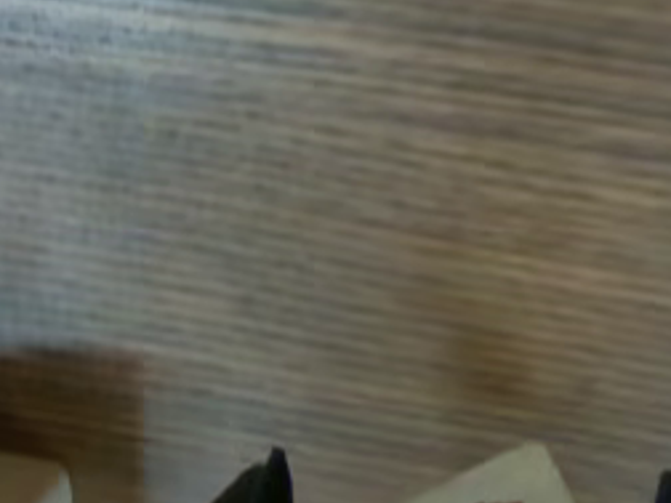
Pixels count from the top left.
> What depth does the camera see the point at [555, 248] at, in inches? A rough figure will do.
I'd estimate 4 in.
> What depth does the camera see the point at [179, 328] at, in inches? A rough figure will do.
I'd estimate 5 in.
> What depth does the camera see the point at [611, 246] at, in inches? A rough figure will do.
I'd estimate 4 in.
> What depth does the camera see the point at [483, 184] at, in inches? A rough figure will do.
I'd estimate 4 in.
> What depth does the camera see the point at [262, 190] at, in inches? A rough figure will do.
I'd estimate 5 in.
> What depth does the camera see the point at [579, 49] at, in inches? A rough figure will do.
I'd estimate 4 in.
